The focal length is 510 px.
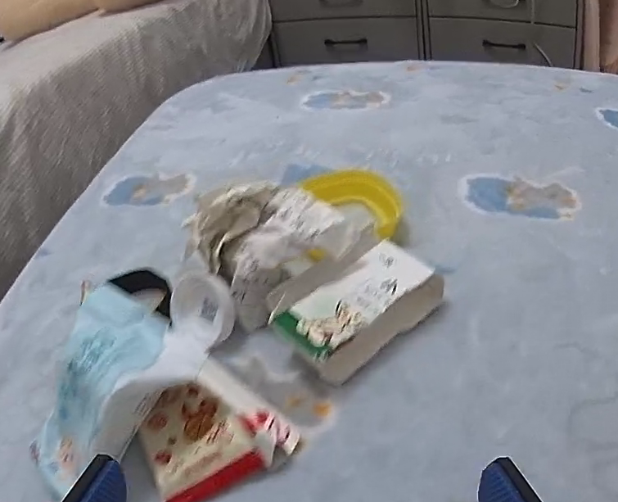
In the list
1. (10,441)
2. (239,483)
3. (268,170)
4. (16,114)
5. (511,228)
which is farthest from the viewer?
(16,114)

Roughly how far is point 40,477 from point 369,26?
1466 millimetres

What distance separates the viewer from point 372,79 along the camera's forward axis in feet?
1.744

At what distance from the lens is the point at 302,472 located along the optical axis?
0.655 feet

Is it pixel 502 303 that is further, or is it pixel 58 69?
pixel 58 69

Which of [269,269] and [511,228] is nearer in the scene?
[269,269]

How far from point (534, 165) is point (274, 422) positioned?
0.933ft

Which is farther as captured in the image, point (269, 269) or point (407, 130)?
point (407, 130)

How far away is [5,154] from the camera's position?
59.6 cm

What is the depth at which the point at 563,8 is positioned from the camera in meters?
1.190

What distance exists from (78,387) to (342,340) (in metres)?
0.117

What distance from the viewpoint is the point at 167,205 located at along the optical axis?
0.383 m

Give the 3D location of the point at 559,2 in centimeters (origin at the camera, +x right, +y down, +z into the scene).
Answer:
(70.0, -73.6, 118.2)

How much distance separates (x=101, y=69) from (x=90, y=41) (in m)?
0.074

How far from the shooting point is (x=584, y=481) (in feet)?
0.567

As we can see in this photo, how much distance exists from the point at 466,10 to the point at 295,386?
138.4 cm

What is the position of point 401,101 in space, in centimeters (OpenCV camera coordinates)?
(9.0, -15.0, 47.7)

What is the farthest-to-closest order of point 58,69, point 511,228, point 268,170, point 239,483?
point 58,69
point 268,170
point 511,228
point 239,483

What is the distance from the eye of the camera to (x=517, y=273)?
0.902 feet

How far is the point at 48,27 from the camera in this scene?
3.549 feet

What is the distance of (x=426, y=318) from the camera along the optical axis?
25.8 centimetres

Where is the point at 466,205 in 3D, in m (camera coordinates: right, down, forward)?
(0.107, -0.033, 0.331)
